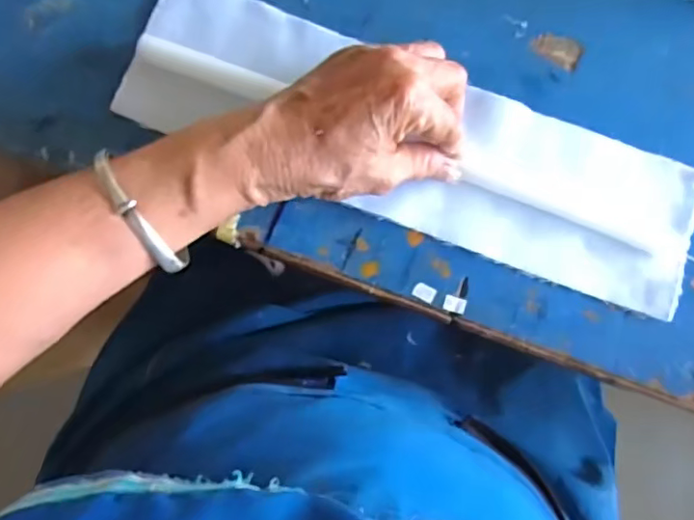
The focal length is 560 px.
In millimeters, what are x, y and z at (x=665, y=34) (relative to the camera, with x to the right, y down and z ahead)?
(199, -141, 331)

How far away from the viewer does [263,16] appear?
0.32 meters

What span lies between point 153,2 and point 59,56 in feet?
0.20

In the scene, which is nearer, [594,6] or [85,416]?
[594,6]

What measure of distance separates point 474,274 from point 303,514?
0.18 m

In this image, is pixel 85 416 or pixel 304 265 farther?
pixel 85 416

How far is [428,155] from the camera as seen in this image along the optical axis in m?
0.29

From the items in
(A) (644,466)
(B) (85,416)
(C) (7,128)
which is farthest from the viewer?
(A) (644,466)

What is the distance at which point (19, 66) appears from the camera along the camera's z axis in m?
0.32

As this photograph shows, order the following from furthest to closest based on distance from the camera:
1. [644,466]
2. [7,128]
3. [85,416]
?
[644,466]
[85,416]
[7,128]

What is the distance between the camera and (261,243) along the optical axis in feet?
1.03

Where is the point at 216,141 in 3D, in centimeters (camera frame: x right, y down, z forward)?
(-5.6, -5.1, 24.6)

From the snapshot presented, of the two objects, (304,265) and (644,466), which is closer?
(304,265)

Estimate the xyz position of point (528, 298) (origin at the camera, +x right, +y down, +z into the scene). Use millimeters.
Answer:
(105, 22, 316)

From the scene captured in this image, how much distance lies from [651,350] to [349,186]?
204 millimetres

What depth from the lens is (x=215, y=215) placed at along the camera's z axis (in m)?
0.26

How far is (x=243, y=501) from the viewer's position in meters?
0.17

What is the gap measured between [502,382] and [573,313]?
0.440 ft

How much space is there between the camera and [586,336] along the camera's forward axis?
31.6 cm

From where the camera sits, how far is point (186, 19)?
320 mm

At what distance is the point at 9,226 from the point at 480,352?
13.36 inches

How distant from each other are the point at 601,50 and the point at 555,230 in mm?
118

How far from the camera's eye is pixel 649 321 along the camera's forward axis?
0.32m
